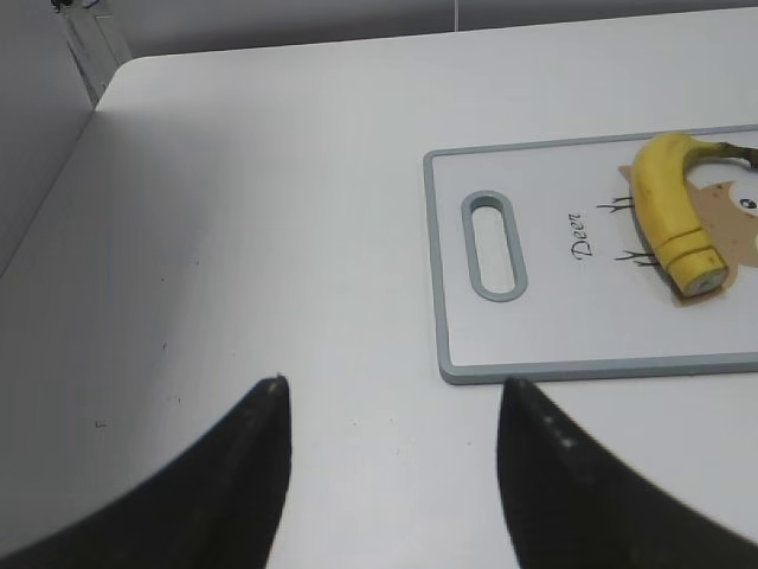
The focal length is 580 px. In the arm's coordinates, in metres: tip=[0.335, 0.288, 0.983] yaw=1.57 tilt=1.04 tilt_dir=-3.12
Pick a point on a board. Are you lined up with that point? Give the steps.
Board: pixel (569, 371)
Spot straight below the gripper: below the image
Error right in the image ≈ 0.107 m
Error up in the image ≈ 0.133 m
Image right, in the arm's axes = (cos(yaw), sin(yaw)) = (cos(1.57), sin(1.57)) = (0.001, 1.000)
Image up, in the arm's axes = (-sin(yaw), cos(yaw)) = (-1.000, 0.001)
Move = error right · image right + error up · image up = 0.107 · (0.001, 1.000) + 0.133 · (-1.000, 0.001) = (-0.133, 0.107) m
Goal = tip + move = (0.335, 0.288) + (-0.133, 0.107) = (0.202, 0.395) m
Length of the move = √((-0.133)² + 0.107²) = 0.171 m
Lined up (within 0.02 m)? 0.171 ≥ 0.02, so no
